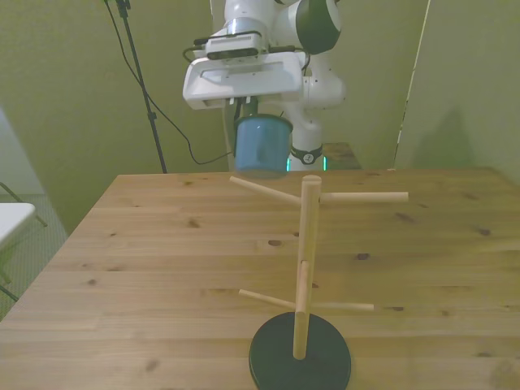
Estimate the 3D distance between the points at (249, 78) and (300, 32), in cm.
14.2
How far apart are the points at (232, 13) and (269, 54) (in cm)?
9.6
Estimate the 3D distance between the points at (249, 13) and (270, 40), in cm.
5.2
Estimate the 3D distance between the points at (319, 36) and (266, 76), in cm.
13.9
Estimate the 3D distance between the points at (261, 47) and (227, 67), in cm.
6.3
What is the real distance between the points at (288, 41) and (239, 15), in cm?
10.5
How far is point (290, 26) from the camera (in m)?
0.567
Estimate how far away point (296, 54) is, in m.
0.504
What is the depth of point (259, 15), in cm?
52.5
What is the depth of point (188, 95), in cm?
53.3
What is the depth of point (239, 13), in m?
0.520
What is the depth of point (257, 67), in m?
0.514
